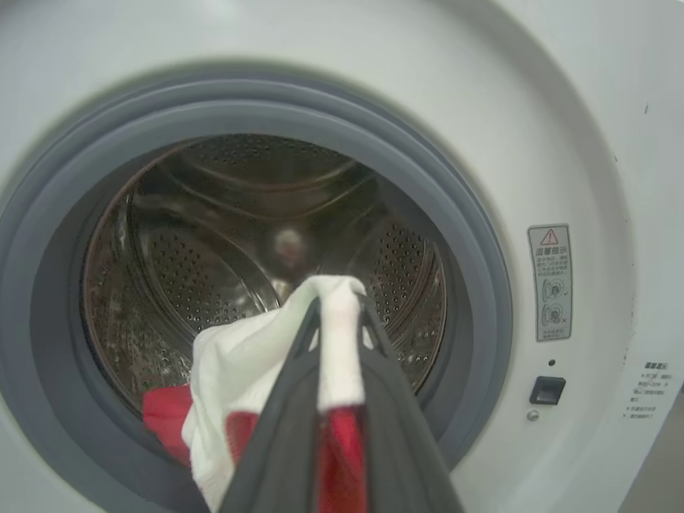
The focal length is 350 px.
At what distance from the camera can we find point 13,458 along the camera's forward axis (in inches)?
8.41

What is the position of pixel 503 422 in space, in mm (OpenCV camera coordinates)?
(107, 111, 233)

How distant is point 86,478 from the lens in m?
0.228

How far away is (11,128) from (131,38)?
0.073 meters

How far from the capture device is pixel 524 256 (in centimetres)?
19.8

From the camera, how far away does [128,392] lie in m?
0.289

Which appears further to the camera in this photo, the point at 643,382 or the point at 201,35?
the point at 643,382

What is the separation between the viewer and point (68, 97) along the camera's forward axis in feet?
0.502

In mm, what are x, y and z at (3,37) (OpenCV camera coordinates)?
(-148, -96, 140)

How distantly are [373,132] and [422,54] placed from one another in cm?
4.2

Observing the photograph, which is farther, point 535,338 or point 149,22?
point 535,338

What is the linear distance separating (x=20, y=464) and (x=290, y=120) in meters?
0.277

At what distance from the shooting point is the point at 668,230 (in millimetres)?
182

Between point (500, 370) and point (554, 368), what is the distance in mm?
37

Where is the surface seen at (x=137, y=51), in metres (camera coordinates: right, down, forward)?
(-0.092, -0.092, 0.150)

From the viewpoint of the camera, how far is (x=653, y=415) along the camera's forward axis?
0.709 feet

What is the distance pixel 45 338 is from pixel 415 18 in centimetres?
26.7

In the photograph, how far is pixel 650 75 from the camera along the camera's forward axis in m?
0.158

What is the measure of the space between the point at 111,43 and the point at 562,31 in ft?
0.660

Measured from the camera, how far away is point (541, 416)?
23.3 cm

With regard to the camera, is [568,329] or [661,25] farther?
[568,329]
